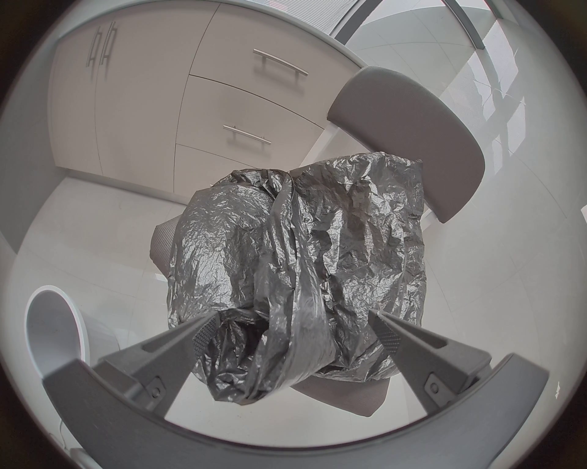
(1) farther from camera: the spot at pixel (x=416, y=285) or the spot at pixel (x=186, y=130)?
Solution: The spot at pixel (x=186, y=130).
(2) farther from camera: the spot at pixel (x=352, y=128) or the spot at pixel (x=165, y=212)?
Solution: The spot at pixel (x=165, y=212).
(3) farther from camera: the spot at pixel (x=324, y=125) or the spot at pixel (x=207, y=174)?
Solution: The spot at pixel (x=207, y=174).
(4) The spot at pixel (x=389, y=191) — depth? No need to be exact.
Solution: Roughly 21 cm.
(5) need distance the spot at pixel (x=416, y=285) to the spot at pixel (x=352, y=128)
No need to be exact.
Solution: Roughly 34 cm.
